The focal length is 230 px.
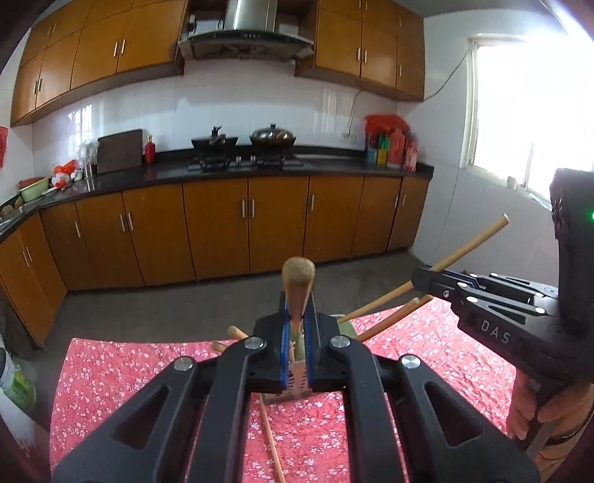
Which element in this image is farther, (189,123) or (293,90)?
(293,90)

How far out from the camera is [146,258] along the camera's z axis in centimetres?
121.4

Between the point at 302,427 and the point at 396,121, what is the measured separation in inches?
87.91

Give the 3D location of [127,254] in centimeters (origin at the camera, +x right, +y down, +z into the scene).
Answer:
(-106.0, 7.4, 115.2)

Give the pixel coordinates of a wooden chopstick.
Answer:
(271,440)

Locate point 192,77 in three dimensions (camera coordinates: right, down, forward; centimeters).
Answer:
(-77.3, -123.7, 124.4)

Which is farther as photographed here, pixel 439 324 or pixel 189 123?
pixel 189 123

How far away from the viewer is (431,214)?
1.773 metres

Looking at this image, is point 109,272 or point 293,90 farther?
point 293,90

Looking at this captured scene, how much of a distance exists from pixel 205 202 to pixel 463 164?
1.909 meters

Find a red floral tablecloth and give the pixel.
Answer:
(111, 379)

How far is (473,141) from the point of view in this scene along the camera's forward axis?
1284 mm

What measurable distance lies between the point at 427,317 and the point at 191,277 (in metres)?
1.379

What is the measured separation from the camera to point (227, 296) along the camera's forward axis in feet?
4.569

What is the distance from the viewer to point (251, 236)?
1.420m

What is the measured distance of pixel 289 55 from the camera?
126.3 centimetres

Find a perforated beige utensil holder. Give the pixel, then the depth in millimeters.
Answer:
(295, 385), 283 millimeters

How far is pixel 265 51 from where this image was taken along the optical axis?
3.781ft

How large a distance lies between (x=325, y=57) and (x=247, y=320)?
1.774 m

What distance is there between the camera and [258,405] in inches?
11.70
